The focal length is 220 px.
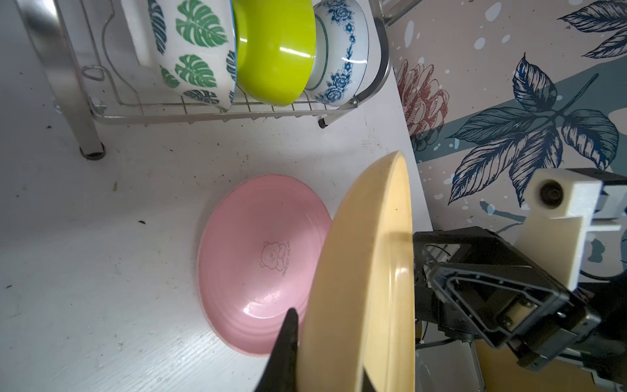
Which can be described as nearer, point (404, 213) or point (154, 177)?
point (404, 213)

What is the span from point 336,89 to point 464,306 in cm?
24.2

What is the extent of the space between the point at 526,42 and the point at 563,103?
5.90 inches

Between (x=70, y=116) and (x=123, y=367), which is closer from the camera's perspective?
(x=70, y=116)

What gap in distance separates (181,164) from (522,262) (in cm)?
33.4

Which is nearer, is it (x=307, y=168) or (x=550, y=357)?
(x=550, y=357)

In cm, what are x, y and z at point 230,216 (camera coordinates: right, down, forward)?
(-9.4, 2.7, 25.2)

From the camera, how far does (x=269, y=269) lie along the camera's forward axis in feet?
0.934

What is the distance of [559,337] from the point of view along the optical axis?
0.534 ft

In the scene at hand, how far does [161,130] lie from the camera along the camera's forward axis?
0.765 feet

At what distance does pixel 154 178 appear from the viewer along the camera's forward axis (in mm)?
223

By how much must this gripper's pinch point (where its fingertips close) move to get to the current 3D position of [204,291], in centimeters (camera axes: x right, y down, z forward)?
(-10.5, 4.2, 12.3)

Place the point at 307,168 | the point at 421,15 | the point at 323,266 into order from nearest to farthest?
the point at 323,266, the point at 307,168, the point at 421,15

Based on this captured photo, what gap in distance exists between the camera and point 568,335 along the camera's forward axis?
16.0 centimetres

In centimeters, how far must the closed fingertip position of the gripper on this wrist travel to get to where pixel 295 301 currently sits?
22.7

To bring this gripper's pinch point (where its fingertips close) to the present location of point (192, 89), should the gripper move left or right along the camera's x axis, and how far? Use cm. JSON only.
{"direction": "left", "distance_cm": 8.9}

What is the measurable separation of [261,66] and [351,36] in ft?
0.364

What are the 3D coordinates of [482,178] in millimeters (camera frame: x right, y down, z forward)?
(473, -32, 609)

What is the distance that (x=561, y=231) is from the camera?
17.2 cm

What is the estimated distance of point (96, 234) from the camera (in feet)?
0.620

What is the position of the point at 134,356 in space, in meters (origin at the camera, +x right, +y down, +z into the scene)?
(-0.156, 0.136, 0.193)

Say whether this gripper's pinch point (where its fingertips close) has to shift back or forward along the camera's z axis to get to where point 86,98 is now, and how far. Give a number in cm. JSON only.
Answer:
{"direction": "forward", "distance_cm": 3.2}

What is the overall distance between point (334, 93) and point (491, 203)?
59.4 cm

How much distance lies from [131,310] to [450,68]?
80.4 cm

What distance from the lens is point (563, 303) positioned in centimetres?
16.1

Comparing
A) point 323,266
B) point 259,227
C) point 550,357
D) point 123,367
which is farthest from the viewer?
point 259,227

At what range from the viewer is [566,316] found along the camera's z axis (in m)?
0.163
